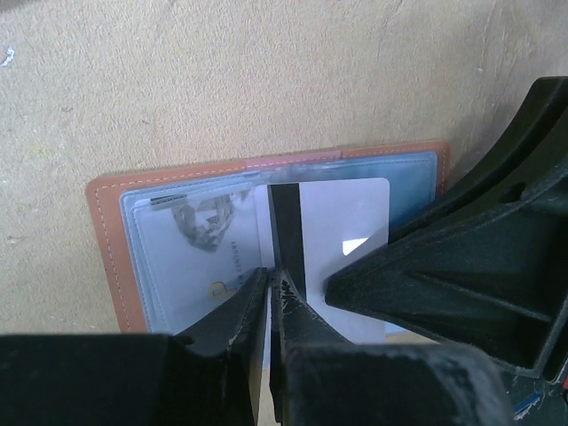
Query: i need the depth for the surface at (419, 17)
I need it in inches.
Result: 5.8 inches
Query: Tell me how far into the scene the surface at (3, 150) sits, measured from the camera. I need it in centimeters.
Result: 11.3 centimeters
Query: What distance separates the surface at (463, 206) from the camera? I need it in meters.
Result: 0.136 meters
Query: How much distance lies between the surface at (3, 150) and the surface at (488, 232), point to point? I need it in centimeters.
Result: 17.0 centimeters
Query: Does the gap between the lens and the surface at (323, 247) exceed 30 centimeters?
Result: No
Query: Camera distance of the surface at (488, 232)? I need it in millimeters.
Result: 124 millimeters
